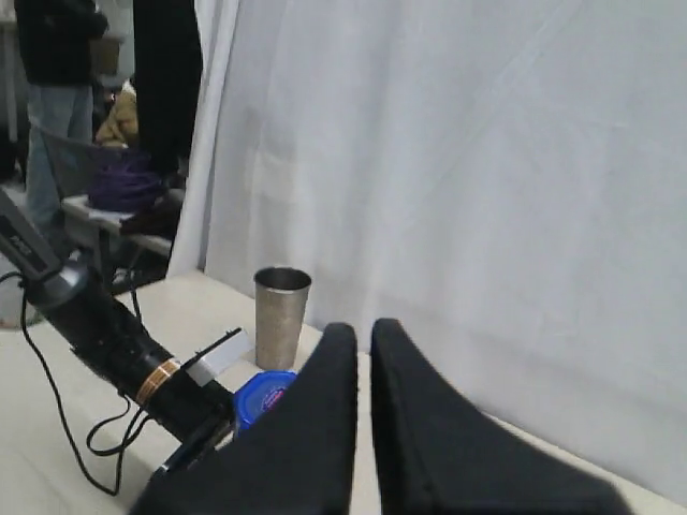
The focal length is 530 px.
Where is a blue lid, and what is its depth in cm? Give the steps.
Location: (263, 391)
Endpoints: (236, 415), (285, 371)
Apparent size = sqrt((285 - 236)^2 + (415 - 371)^2) = 66 px
Physical size: about 6.5 cm
Distance from the camera = focal length * physical size / apparent size = 530 * 6.5 / 66 = 52.2 cm
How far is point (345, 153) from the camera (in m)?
0.873
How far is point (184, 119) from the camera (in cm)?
132.2
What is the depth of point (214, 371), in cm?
49.0
